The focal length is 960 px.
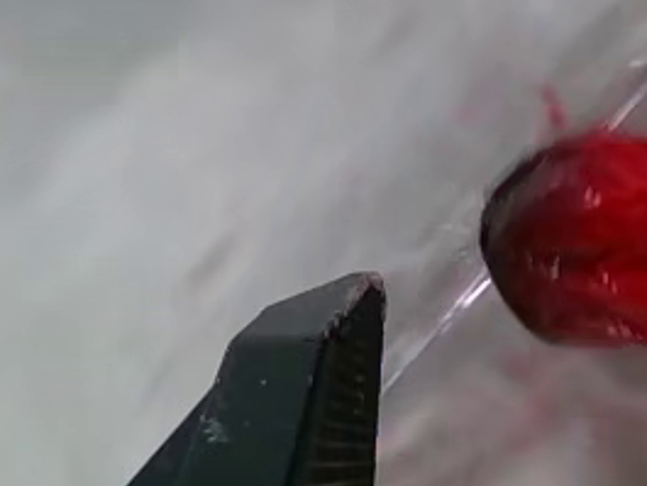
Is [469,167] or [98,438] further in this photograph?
[98,438]

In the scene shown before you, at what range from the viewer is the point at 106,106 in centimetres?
16.3

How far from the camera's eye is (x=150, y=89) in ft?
0.52

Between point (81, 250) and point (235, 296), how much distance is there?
0.03m

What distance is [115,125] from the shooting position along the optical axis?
0.16 metres

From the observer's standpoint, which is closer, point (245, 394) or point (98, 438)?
point (245, 394)

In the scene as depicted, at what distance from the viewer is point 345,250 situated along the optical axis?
13.7 centimetres

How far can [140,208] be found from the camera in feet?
0.52

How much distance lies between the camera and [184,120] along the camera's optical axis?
0.15 metres

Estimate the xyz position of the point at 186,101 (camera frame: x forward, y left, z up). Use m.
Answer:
(0.155, 0.021, 0.022)

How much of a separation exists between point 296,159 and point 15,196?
0.179 ft

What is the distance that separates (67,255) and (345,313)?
81 mm

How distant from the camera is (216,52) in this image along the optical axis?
0.504ft

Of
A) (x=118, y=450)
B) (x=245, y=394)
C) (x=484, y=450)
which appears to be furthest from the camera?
(x=118, y=450)

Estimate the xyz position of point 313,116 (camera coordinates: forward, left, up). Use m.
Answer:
(0.143, 0.001, 0.019)

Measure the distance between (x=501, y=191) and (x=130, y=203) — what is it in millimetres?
64

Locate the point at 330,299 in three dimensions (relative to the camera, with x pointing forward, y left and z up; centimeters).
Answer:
(10.2, -0.1, -0.6)

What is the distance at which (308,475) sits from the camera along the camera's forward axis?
0.225ft

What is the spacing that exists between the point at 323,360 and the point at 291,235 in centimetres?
6.5

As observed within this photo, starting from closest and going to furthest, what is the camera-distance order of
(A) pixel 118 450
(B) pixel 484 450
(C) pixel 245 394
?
(C) pixel 245 394
(B) pixel 484 450
(A) pixel 118 450

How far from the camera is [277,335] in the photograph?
83 millimetres

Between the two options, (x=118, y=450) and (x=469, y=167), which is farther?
(x=118, y=450)
